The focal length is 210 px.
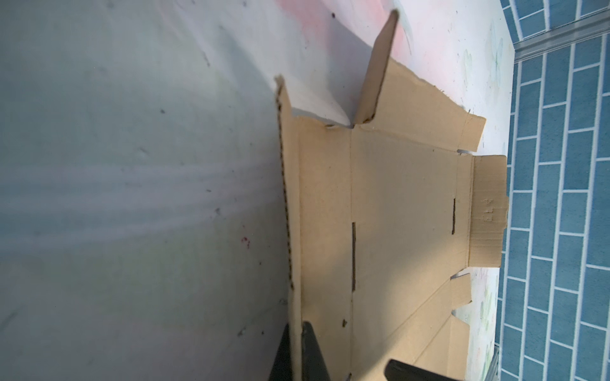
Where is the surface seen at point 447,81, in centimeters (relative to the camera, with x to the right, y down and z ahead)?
(15.8, -12.3, 22.3)

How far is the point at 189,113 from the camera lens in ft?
0.23

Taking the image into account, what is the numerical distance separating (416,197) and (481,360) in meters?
0.52

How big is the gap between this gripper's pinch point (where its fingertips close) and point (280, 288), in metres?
0.02

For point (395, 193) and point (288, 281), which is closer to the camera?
point (288, 281)

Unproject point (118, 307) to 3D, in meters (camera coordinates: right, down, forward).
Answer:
(-0.051, 0.026, 0.061)

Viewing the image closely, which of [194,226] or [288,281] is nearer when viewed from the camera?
[194,226]

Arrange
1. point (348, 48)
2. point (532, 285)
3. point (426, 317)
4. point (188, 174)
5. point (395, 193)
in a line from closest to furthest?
point (188, 174) < point (348, 48) < point (395, 193) < point (426, 317) < point (532, 285)

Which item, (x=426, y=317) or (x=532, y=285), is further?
(x=532, y=285)

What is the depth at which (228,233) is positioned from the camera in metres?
0.08

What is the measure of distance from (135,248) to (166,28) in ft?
0.20

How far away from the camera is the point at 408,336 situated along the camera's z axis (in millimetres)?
179

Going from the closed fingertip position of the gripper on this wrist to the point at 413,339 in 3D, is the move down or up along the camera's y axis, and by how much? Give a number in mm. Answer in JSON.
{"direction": "down", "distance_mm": 57}

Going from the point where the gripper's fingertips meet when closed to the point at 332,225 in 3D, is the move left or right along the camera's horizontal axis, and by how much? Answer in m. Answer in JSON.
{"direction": "right", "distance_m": 0.019}

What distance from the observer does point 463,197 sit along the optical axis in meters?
0.26

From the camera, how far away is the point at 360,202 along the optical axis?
0.402 feet

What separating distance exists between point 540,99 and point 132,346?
84.3 centimetres

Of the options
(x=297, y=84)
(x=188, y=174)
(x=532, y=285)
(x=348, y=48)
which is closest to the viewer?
(x=188, y=174)

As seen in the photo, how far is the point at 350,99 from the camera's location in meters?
0.12

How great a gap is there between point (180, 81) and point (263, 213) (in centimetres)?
5.1

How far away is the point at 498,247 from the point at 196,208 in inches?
14.44

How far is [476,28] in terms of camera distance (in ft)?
0.91

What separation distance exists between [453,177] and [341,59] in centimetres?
19.0

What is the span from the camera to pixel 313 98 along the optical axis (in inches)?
4.05

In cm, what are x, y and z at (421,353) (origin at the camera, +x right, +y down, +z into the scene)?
(11.7, 12.6, 20.0)

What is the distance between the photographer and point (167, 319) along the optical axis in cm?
6.9

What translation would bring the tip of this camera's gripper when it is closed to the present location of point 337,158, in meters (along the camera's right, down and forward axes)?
(0.021, -0.074, 0.014)
